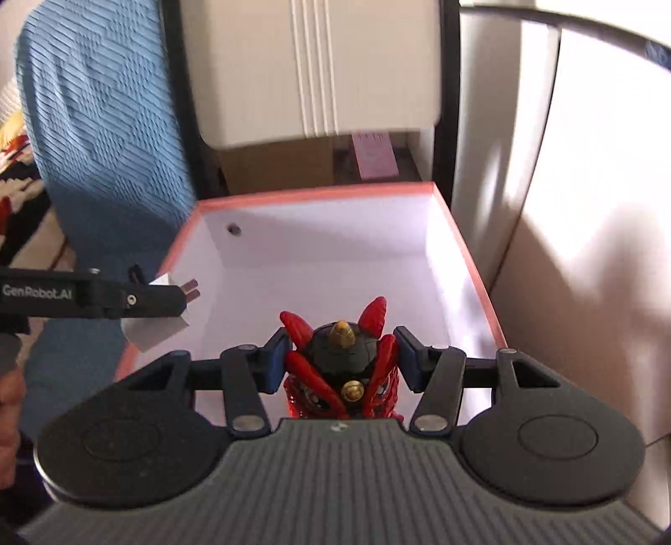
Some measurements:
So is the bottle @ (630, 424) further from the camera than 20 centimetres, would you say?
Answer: I can't see the bottle here.
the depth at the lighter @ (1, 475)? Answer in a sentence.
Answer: I don't see any lighter in this image.
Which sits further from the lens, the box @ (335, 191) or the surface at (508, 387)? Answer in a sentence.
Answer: The box @ (335, 191) is deeper.
